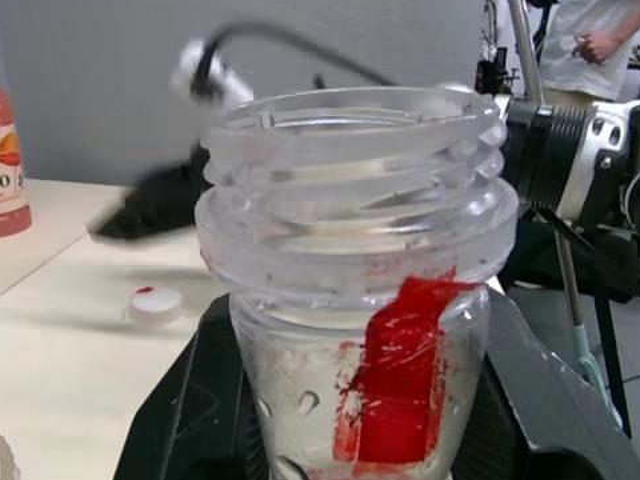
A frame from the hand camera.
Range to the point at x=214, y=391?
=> 65 mm or so.
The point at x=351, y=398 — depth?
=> Depth: 64 mm.
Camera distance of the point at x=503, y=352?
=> I'd estimate 68 mm.
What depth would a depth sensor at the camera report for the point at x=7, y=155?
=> Maybe 491 mm.
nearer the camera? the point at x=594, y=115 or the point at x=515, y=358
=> The point at x=515, y=358, I think.
